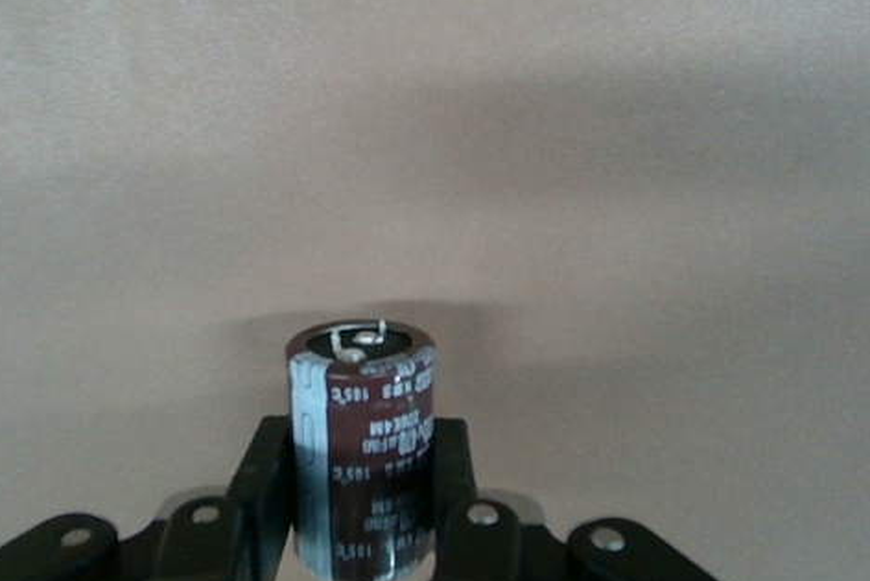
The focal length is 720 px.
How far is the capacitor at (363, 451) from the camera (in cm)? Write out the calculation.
Real span ≈ 2.6 cm
Edges: (295, 451), (430, 451)
Span in pixels = 430 − 295 = 135 px
Depth = focal length × real span ÷ span in pixels = 720 × 2.6 ÷ 135 = 13.9 cm
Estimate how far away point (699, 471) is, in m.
0.19
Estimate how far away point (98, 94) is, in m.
0.17
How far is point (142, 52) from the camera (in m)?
0.17
